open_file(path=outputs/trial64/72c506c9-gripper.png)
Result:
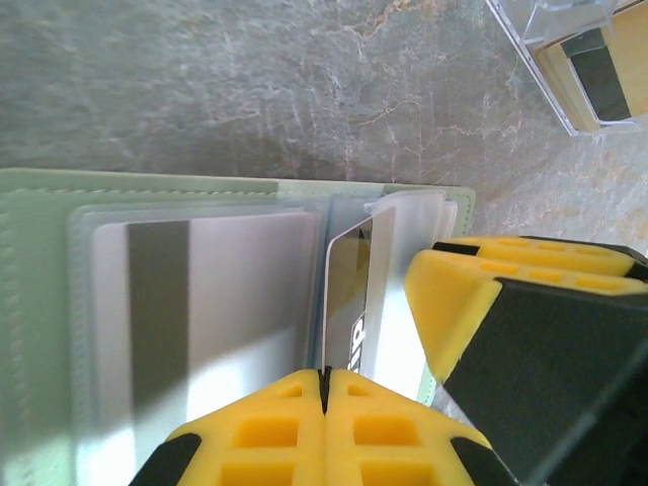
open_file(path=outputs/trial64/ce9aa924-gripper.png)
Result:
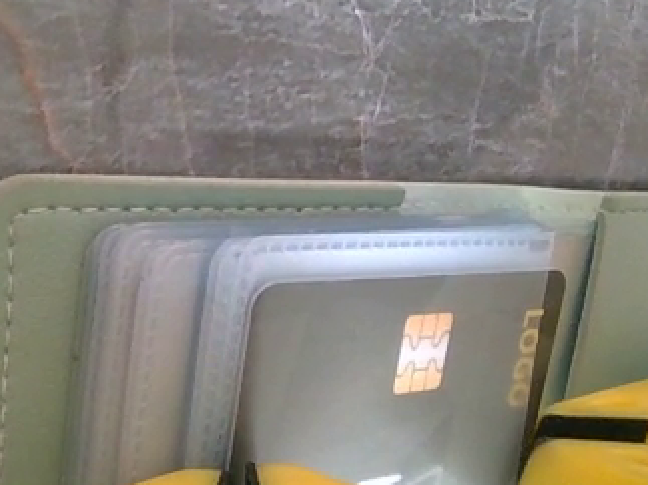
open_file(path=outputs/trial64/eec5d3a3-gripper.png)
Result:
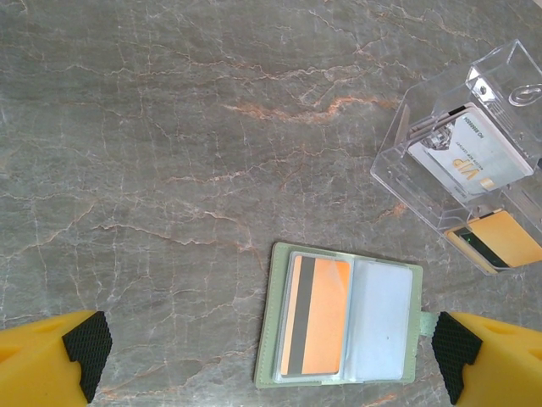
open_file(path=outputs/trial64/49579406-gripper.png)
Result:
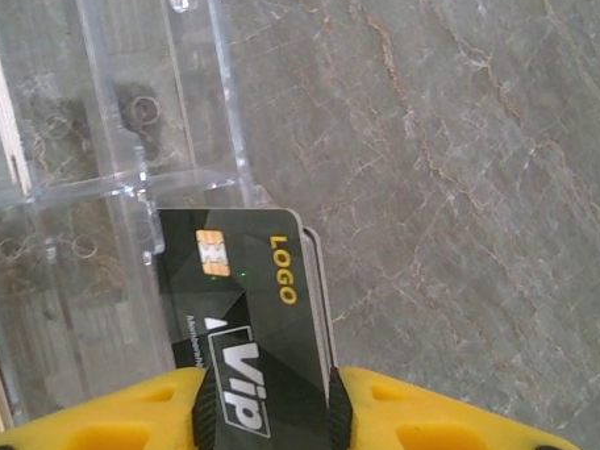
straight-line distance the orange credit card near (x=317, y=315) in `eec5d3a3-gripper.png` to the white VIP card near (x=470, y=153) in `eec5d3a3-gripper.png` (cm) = 18.5
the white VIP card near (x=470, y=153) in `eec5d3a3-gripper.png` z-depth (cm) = 27.8
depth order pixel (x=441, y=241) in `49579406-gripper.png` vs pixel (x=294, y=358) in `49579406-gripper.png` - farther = pixel (x=441, y=241) in `49579406-gripper.png`
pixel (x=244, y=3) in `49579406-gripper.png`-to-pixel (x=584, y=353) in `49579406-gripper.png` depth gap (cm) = 10.7
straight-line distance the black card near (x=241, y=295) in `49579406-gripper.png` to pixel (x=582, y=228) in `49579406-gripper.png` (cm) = 23.9
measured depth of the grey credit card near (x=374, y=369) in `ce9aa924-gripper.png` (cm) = 10.7
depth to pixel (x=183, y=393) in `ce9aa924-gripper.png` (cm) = 9.3
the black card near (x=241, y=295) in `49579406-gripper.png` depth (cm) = 11.7
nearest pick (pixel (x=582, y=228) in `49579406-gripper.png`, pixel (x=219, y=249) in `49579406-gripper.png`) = pixel (x=219, y=249) in `49579406-gripper.png`
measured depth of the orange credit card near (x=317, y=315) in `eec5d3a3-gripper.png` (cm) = 25.6
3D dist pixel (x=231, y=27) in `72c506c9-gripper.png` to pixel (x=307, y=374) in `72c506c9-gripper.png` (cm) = 7.7
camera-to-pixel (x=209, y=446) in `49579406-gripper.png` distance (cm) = 9.3
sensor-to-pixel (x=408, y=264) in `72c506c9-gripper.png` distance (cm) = 14.7
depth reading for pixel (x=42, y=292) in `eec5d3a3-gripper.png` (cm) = 18.6
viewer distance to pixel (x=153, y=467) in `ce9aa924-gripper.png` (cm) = 9.4
